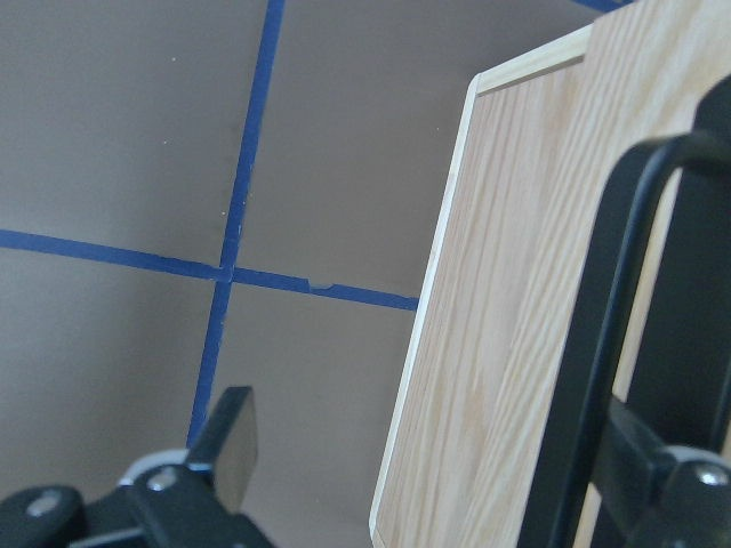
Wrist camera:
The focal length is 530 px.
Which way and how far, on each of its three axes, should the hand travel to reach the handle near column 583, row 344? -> That's 0.038 m right, 0.029 m up and 0.029 m back.
